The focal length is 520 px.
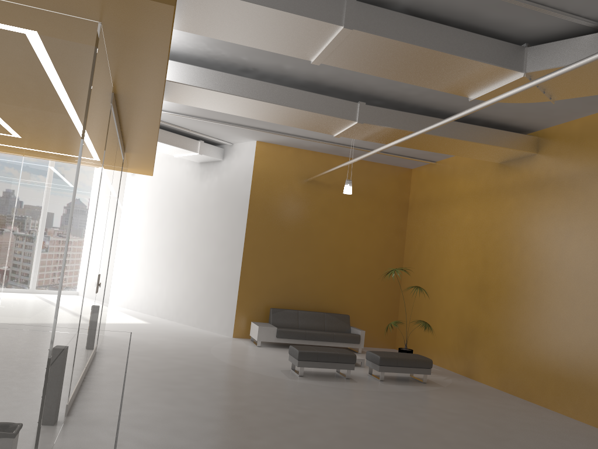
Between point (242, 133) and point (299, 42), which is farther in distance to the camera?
point (242, 133)

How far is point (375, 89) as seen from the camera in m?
7.81

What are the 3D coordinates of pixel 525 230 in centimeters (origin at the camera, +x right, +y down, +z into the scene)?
(389, 10, 890)

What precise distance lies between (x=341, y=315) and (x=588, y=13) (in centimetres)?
824

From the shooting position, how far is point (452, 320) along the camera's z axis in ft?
34.7

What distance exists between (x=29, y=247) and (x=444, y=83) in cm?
489

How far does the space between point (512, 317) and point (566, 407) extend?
1732 mm

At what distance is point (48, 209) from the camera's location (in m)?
3.55

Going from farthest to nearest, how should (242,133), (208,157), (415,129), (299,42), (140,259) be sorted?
(140,259), (208,157), (242,133), (415,129), (299,42)

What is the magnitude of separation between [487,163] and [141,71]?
24.7 ft

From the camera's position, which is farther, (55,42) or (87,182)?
(87,182)

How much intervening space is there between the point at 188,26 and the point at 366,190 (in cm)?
783

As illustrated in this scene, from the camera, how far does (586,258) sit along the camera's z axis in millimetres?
7599

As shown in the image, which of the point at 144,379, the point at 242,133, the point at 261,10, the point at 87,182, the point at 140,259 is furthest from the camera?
the point at 140,259

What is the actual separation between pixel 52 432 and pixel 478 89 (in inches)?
226

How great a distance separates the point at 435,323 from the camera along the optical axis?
11.2 meters

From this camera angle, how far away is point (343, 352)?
847 cm

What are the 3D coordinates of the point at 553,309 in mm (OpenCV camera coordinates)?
(3962, 1324, 8069)

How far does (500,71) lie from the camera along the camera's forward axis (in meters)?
5.75

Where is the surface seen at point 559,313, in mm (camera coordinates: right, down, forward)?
(3997, 1356, 7940)

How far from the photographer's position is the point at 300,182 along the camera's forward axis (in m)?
12.2

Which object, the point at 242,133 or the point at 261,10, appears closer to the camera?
the point at 261,10

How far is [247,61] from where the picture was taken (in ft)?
23.9
